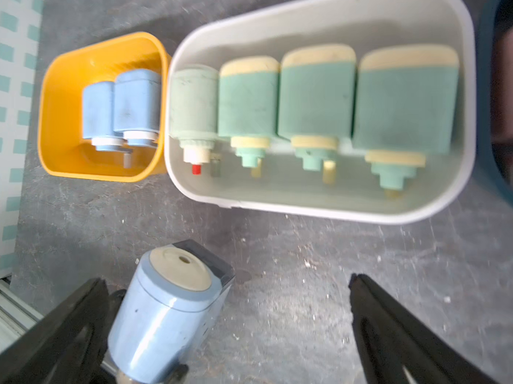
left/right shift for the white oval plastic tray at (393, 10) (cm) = right 12.9
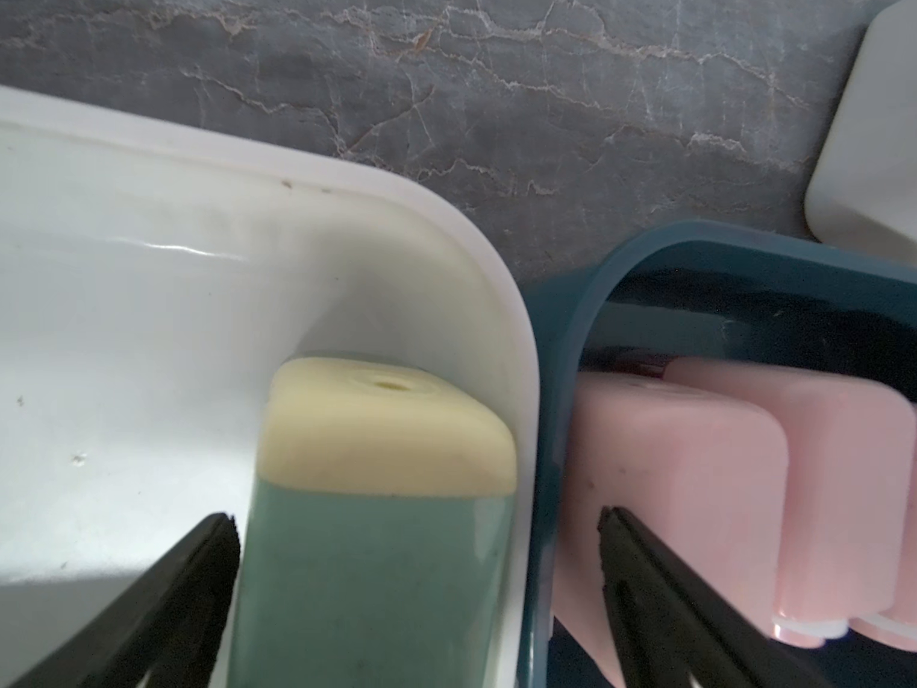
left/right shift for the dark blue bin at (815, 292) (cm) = right 16.0
